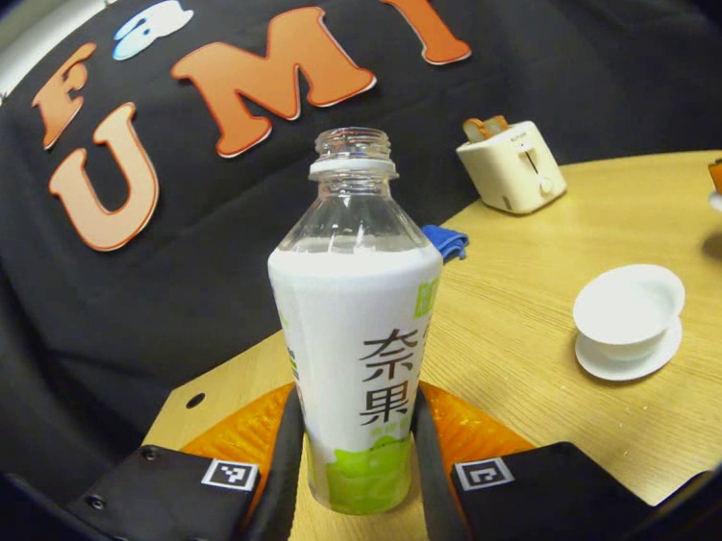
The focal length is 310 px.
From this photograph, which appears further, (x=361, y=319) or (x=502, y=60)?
(x=502, y=60)

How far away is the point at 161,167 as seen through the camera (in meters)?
0.490

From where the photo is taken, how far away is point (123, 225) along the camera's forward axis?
0.497 metres

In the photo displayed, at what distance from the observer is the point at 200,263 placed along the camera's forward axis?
0.567 metres

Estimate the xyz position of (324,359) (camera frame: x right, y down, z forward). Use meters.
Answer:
(-0.011, 0.032, 0.093)

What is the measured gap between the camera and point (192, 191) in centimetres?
52.2

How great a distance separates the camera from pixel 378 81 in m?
0.552

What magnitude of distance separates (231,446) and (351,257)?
0.277ft

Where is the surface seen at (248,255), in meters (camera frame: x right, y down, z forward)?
(-0.227, -0.033, 0.591)

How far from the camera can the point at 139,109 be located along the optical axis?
434 mm

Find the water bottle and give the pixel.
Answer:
(355, 355)

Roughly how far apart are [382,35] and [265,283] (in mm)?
707

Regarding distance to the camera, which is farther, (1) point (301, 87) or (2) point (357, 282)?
(1) point (301, 87)

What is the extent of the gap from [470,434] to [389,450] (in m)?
0.037

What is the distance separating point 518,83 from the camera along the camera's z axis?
2.018 ft

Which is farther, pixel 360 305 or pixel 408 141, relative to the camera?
pixel 408 141

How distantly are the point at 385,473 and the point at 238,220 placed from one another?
22.12 inches

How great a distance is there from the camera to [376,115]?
1.888 feet
